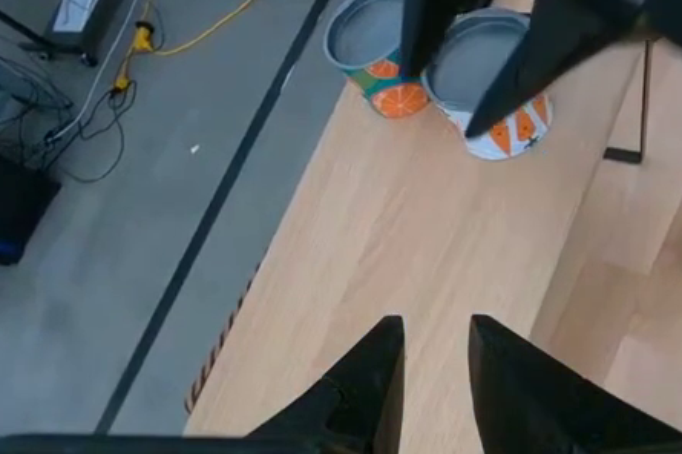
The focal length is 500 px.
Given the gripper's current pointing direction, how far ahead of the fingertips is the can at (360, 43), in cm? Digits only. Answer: 24.9
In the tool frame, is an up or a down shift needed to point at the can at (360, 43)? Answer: up
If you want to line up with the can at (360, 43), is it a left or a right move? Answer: left
